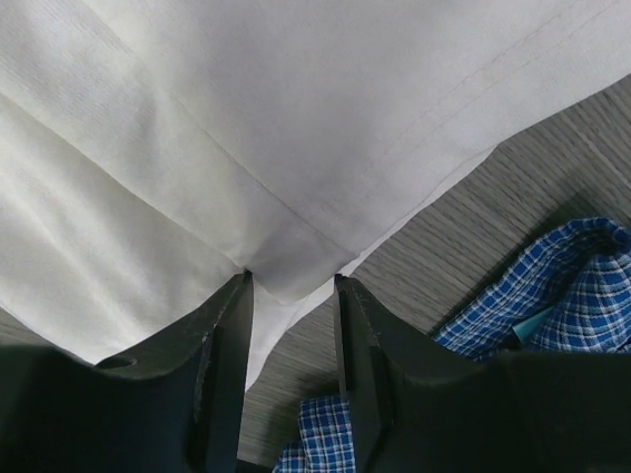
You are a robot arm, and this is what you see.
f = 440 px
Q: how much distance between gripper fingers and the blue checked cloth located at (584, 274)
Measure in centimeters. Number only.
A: 9.8
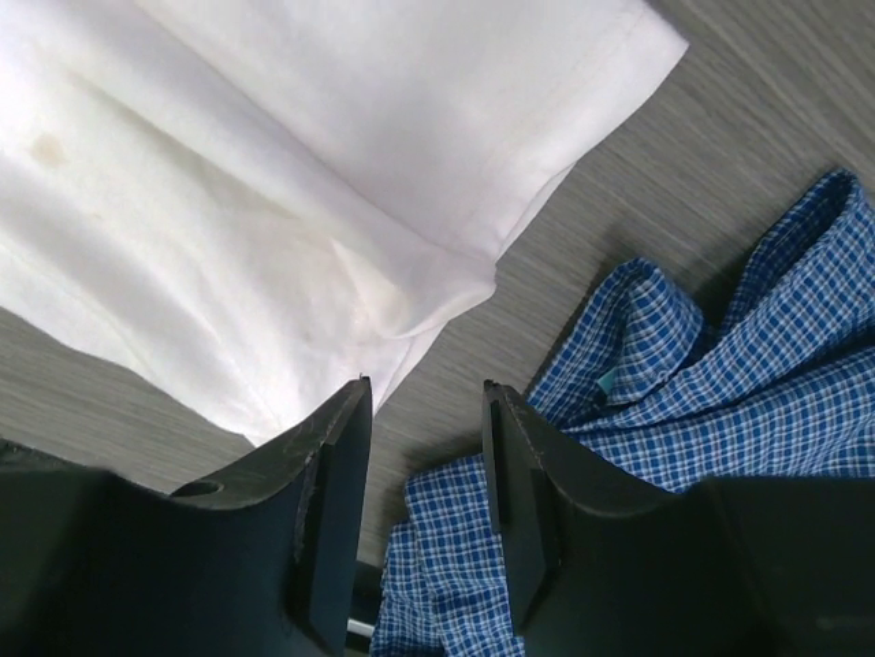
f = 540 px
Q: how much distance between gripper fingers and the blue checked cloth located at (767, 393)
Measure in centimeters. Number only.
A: 15.4
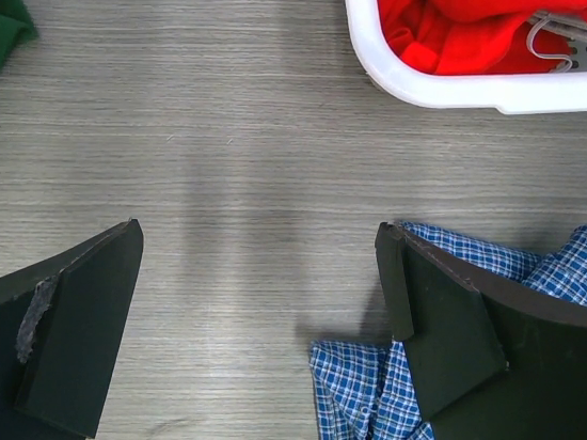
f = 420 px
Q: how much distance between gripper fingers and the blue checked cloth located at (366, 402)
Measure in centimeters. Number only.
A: 13.7
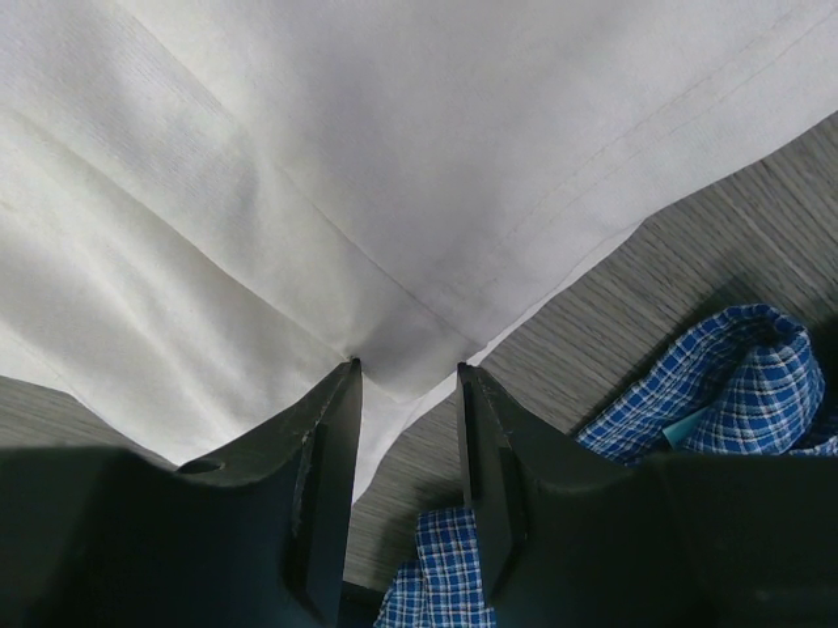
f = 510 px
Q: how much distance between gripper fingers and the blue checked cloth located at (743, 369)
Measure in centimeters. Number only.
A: 9.7
